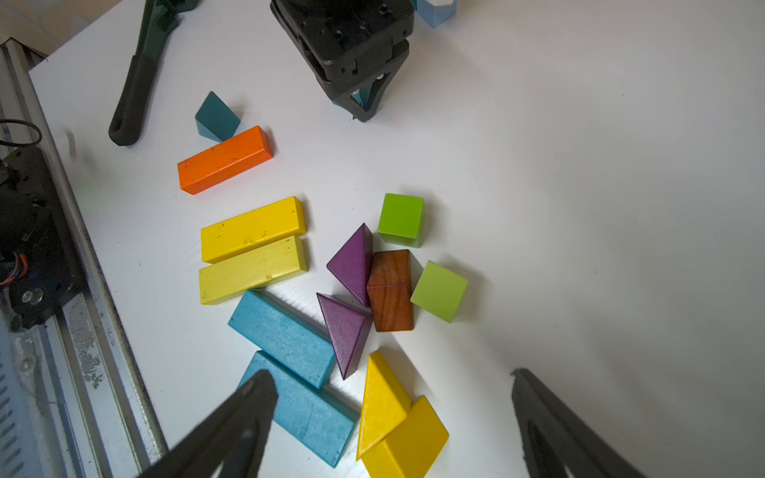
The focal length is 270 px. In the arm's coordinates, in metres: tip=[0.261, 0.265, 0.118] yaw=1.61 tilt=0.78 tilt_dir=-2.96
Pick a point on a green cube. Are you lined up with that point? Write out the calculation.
Green cube: at (439, 291)
Going straight down, the gripper lands at: (405, 356)
Gap right in the image: about 0.025 m
Gap up in the image: about 0.041 m
Image right, in the arm's axes = (cos(yaw), sin(yaw)) = (cos(1.61), sin(1.61)) = (-0.039, 0.999)
Image up, in the arm's axes = (-sin(yaw), cos(yaw)) = (-0.999, -0.039)
Move = gap right * image right + gap up * image up = 0.025 * (-0.039, 0.999) + 0.041 * (-0.999, -0.039) = (-0.042, 0.023) m
Goal = tip + move = (0.261, 0.265) + (-0.042, 0.023) = (0.219, 0.288) m
Length of the move = sqrt((-0.042)^2 + 0.023^2) = 0.048 m
Lined up (within 0.02 m)? 0.048 >= 0.02, so no
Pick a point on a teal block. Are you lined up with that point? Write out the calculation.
Teal block: at (275, 329)
Going straight down, the gripper lands at: (405, 356)
Gap right in the image: about -0.100 m
Gap up in the image: about 0.017 m
Image right, in the arm's axes = (cos(yaw), sin(yaw)) = (cos(1.61), sin(1.61)) = (-0.039, 0.999)
Image up, in the arm's axes = (-sin(yaw), cos(yaw)) = (-0.999, -0.039)
Move = gap right * image right + gap up * image up = -0.100 * (-0.039, 0.999) + 0.017 * (-0.999, -0.039) = (-0.013, -0.101) m
Goal = tip + move = (0.261, 0.265) + (-0.013, -0.101) = (0.248, 0.164) m
Length of the move = sqrt((-0.013)^2 + (-0.101)^2) = 0.102 m
Lined up (within 0.02 m)? 0.102 >= 0.02, so no
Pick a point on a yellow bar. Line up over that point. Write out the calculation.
Yellow bar: at (275, 261)
Going straight down, the gripper lands at: (405, 356)
Gap right in the image: about -0.106 m
Gap up in the image: about 0.066 m
Image right, in the arm's axes = (cos(yaw), sin(yaw)) = (cos(1.61), sin(1.61)) = (-0.039, 0.999)
Image up, in the arm's axes = (-sin(yaw), cos(yaw)) = (-0.999, -0.039)
Move = gap right * image right + gap up * image up = -0.106 * (-0.039, 0.999) + 0.066 * (-0.999, -0.039) = (-0.062, -0.108) m
Goal = tip + move = (0.261, 0.265) + (-0.062, -0.108) = (0.199, 0.157) m
Length of the move = sqrt((-0.062)^2 + (-0.108)^2) = 0.125 m
Lined up before the move (within 0.02 m)? 0.125 >= 0.02, so no
